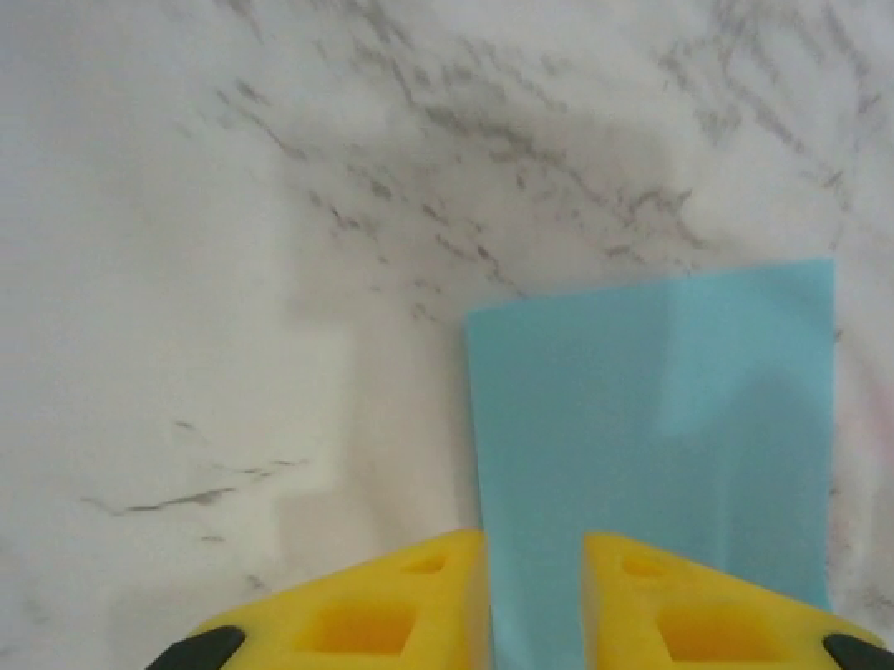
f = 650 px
The scene depth at the part-folded teal paper at pixel (657, 412) is 12.8cm.
In this image, the part-folded teal paper at pixel (657, 412) sits on the gripper's right.
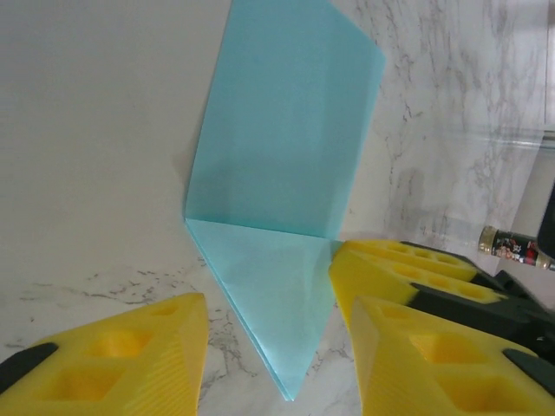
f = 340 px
The scene depth at the part-folded teal paper at pixel (296, 84) is 14.0cm.
